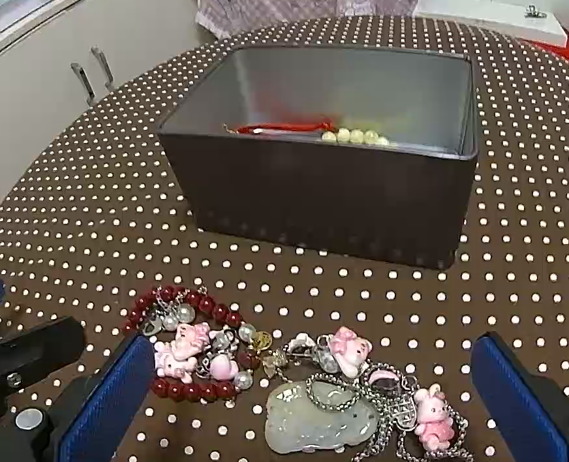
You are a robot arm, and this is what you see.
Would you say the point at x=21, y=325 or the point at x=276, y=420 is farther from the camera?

the point at x=21, y=325

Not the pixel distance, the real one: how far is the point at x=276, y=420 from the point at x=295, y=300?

~5.9 centimetres

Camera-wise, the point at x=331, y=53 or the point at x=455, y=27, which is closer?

the point at x=331, y=53

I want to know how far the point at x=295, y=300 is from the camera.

~18.3 centimetres

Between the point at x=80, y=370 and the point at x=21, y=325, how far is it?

~5.9 centimetres

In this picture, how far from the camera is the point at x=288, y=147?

~15.5 centimetres

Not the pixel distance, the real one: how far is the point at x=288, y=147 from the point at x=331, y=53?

~9.1 centimetres

